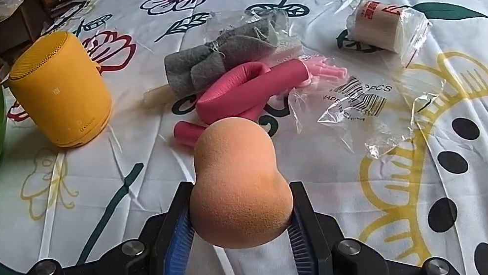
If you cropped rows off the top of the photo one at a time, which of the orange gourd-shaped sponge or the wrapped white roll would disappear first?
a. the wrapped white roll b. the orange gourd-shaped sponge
a
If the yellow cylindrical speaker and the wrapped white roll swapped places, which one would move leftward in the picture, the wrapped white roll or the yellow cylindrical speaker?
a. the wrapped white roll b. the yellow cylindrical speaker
a
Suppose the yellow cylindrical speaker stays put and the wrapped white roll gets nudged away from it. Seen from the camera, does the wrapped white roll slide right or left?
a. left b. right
b
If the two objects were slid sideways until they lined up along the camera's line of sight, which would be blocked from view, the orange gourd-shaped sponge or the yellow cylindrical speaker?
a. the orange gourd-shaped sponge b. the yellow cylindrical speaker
b
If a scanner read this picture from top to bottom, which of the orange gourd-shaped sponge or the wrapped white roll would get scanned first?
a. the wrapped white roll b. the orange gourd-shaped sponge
a
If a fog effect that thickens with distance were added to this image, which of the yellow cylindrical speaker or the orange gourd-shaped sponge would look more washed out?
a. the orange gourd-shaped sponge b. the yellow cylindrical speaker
b
